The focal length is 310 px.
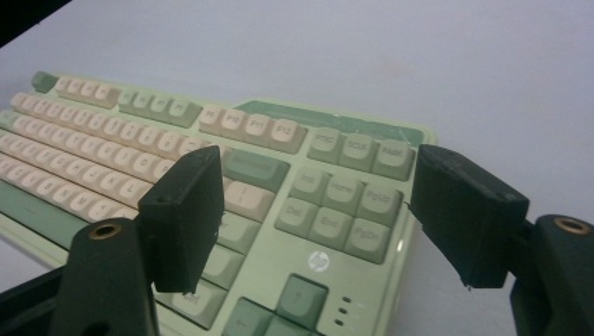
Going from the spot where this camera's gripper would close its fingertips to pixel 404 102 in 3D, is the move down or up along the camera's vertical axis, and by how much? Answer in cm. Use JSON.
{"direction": "up", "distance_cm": 5.5}

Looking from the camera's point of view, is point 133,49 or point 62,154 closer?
point 62,154

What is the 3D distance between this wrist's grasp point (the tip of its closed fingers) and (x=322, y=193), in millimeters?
46

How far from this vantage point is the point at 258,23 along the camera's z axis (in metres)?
0.342

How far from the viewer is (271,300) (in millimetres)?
139

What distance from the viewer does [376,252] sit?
0.139 metres

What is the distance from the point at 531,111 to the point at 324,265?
176 millimetres

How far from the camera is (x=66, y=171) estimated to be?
212 millimetres

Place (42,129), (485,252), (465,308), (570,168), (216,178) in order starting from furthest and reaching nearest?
(42,129), (570,168), (465,308), (216,178), (485,252)

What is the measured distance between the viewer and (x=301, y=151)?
179mm

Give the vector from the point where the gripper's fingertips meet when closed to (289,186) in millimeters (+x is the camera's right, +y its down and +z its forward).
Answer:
(-13, 4, 56)

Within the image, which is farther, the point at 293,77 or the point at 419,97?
the point at 293,77

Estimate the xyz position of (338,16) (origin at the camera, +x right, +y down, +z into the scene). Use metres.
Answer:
(0.044, -0.158, 0.316)

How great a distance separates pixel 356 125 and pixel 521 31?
0.607 feet

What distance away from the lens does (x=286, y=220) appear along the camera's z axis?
0.155 metres

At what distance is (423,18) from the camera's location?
28.4cm

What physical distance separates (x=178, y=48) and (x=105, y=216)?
0.232 m

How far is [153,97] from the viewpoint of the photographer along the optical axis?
23.0 centimetres

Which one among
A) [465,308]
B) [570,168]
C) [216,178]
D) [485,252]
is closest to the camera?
[485,252]

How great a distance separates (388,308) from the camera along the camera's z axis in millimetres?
131

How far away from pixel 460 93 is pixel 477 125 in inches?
1.28

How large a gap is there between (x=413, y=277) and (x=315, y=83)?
0.564 feet

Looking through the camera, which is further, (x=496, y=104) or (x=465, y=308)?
(x=496, y=104)

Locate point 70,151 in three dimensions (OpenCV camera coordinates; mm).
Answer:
(-170, -12, 228)

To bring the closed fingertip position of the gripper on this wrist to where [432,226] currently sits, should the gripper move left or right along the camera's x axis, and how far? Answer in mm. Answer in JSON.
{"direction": "right", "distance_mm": 32}

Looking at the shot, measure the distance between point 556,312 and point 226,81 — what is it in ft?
0.924

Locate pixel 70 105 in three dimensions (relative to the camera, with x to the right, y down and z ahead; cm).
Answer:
(-18.7, -5.2, 25.1)
